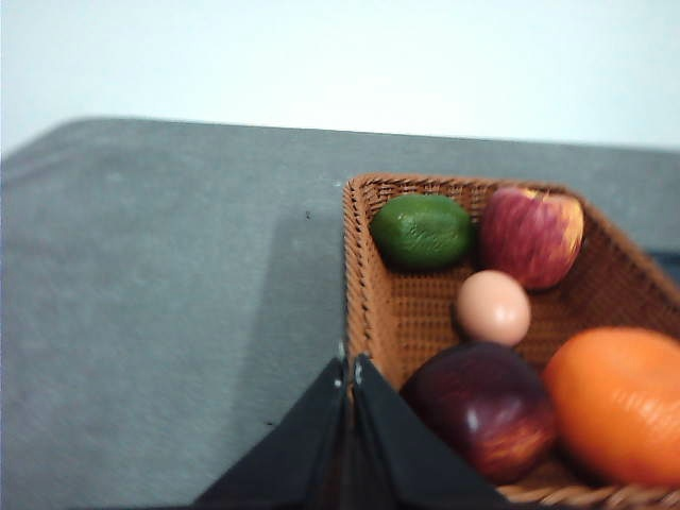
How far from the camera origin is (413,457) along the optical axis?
8.0cm

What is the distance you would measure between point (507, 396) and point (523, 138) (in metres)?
0.622

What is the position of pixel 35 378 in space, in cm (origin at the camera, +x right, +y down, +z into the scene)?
(-18.0, 7.0, 27.4)

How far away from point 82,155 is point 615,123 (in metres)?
0.733

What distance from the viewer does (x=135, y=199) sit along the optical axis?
0.478 metres

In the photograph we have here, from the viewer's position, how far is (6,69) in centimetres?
66.3

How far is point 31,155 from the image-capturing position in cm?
56.1

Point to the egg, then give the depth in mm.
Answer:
(493,307), 287 mm

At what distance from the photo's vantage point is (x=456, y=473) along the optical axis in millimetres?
75

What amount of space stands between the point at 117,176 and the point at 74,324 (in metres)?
0.256

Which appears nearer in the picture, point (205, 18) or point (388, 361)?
point (388, 361)

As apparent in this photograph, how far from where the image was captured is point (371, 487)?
0.090m

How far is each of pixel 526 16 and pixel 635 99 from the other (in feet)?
0.700

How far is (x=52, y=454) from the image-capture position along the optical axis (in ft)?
0.769

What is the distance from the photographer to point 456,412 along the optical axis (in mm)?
195

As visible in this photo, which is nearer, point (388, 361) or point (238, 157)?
point (388, 361)

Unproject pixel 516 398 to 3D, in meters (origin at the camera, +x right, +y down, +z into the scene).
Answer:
(0.066, 0.059, 0.198)

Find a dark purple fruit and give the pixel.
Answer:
[483,409]

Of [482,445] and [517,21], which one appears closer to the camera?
[482,445]

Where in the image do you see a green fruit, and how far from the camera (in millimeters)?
[422, 230], 347 millimeters
